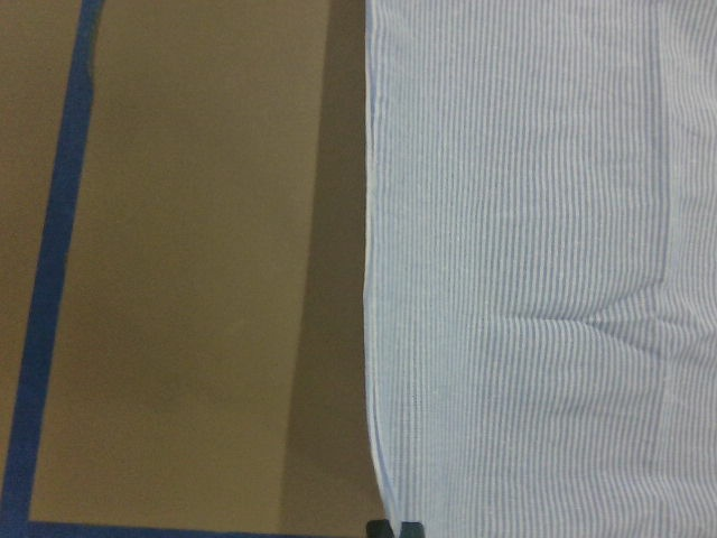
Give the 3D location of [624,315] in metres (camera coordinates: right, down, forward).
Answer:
(0.106, 0.017, 0.209)

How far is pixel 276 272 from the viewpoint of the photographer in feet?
0.648

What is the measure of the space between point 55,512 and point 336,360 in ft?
0.364

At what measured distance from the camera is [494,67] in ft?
0.701

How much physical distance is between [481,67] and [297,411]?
15.5 centimetres

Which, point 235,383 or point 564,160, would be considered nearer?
point 235,383

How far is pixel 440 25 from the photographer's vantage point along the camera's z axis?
21.3cm

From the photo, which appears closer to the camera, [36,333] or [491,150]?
[36,333]

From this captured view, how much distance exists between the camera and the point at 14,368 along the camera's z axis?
0.603 feet

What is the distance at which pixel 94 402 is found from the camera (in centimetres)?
18.6

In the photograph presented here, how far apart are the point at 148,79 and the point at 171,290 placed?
0.082 metres

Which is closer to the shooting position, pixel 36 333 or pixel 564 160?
pixel 36 333

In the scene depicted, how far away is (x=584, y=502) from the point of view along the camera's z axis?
0.656 ft

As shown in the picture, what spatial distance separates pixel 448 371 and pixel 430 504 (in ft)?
0.156

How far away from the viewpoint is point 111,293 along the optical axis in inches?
7.47

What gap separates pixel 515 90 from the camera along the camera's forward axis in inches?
8.42

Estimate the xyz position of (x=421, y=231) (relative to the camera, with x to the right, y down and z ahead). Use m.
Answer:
(0.025, -0.016, 0.204)

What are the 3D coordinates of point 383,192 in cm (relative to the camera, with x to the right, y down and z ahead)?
(1.0, -3.1, 20.4)

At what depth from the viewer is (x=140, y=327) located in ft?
0.623

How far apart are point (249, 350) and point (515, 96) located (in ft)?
0.482

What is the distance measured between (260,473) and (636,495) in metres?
0.146
